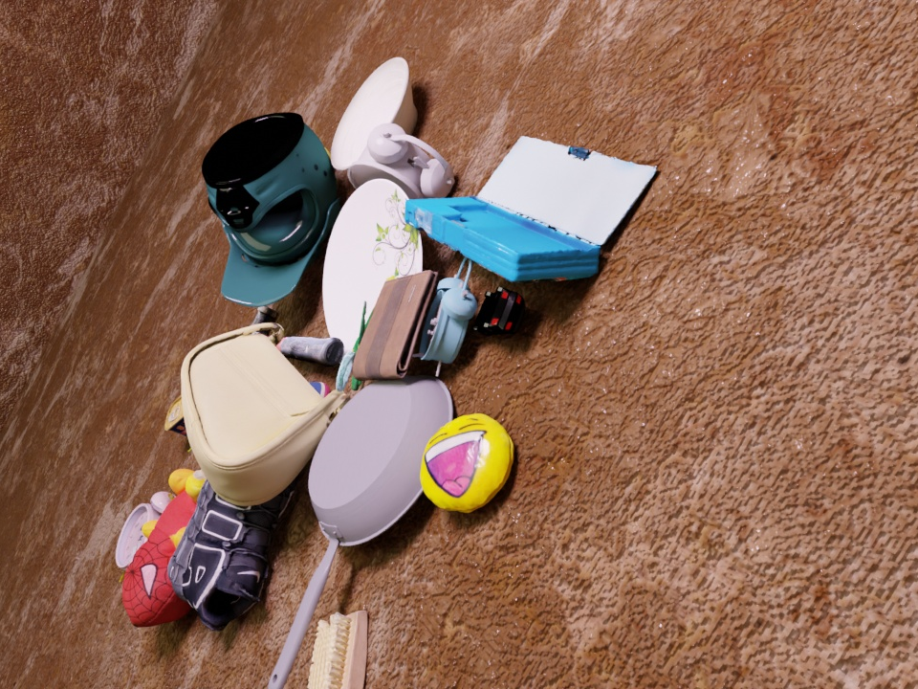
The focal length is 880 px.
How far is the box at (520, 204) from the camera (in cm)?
87.1
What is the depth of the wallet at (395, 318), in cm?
93.5
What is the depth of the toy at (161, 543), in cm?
118.2
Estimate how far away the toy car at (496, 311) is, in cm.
84.4
